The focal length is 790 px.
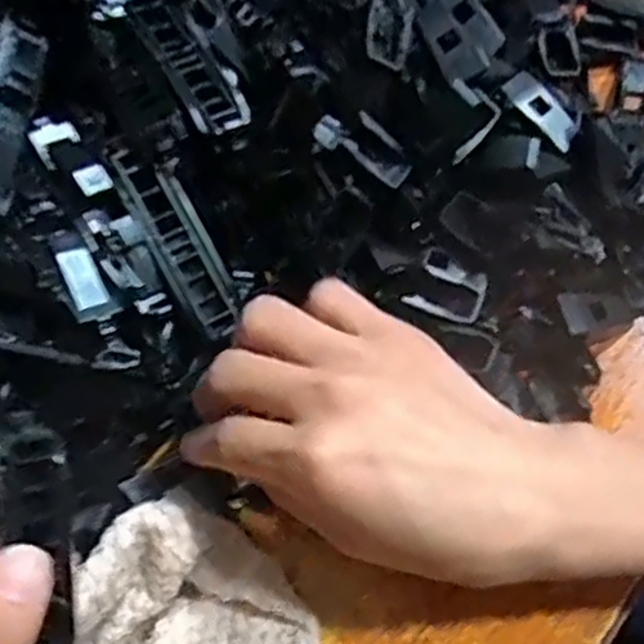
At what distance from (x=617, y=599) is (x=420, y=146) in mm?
192

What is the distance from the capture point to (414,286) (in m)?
0.311

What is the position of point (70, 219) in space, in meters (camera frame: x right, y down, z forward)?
(-0.091, -0.036, 0.308)

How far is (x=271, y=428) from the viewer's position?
23.8 cm

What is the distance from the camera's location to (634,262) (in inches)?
12.50

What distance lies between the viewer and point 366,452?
0.723 ft

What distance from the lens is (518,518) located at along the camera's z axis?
22.4 centimetres

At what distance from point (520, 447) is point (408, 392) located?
0.039 meters

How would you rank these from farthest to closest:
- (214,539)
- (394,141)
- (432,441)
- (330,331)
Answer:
(394,141)
(214,539)
(330,331)
(432,441)

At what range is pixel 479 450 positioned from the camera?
22.8cm

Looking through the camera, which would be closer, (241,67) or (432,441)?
(432,441)

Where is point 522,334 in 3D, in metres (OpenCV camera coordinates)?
(0.082, 0.005, 0.317)

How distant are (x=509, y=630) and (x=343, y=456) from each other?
4.49 inches

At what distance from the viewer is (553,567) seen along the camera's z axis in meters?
0.225

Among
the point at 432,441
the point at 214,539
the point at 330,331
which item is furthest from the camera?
the point at 214,539

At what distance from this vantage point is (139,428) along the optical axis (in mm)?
322

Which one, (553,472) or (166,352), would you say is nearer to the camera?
(553,472)

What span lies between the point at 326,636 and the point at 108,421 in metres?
0.120

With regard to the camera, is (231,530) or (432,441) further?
(231,530)

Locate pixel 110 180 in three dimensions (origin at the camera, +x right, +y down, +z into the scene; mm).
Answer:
(-76, -50, 306)

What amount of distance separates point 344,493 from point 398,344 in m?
0.053

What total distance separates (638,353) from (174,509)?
0.194 m

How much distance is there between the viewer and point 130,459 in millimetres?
316
